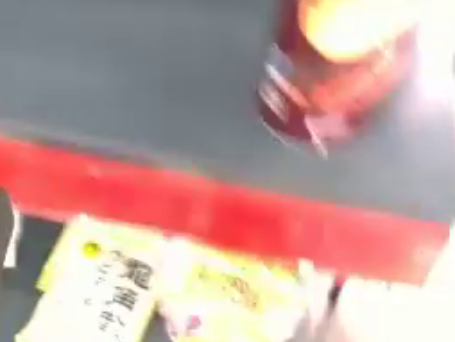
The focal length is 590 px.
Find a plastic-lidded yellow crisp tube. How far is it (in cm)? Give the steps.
Position in the image: (90, 319)
Edge pixels: (43, 269), (151, 316)
Size in pixels = √((151 - 43)² + (316 - 269)²) = 118 px
Physical size ≈ 14.9 cm
Depth = focal length × physical size / size in pixels = 590 × 14.9 / 118 = 74.5 cm
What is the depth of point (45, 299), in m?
0.689
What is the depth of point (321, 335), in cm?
126.3
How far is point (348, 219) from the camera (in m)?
0.303
